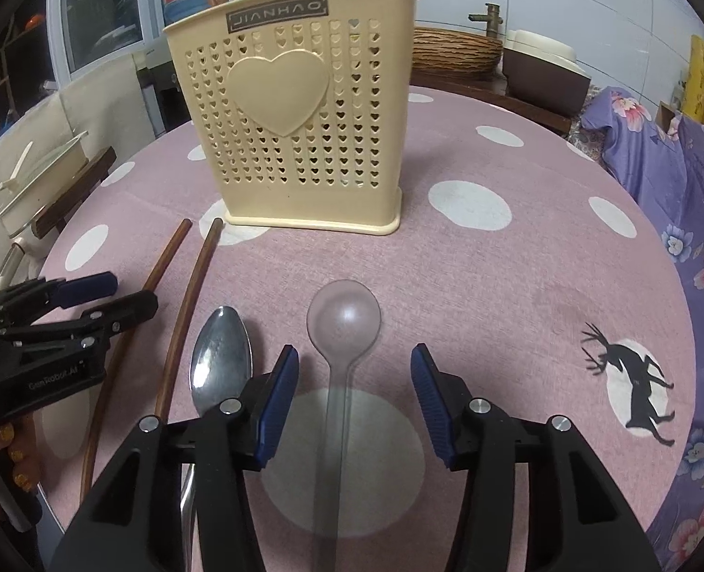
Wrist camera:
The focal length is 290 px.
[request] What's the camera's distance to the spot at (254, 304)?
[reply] Roughly 6.2 inches from the viewpoint.
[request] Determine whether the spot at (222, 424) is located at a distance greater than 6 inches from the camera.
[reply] No.
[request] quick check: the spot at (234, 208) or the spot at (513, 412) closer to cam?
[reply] The closer one is the spot at (513, 412).
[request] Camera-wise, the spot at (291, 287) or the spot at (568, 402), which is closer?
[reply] The spot at (568, 402) is closest.
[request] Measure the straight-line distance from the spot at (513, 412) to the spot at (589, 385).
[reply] About 2.2 inches.
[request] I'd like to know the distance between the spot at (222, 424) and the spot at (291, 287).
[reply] Roughly 4.1 inches.
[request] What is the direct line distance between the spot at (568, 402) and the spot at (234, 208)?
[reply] 9.8 inches or so.
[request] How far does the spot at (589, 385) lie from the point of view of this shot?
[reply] I'd estimate 4.4 inches.
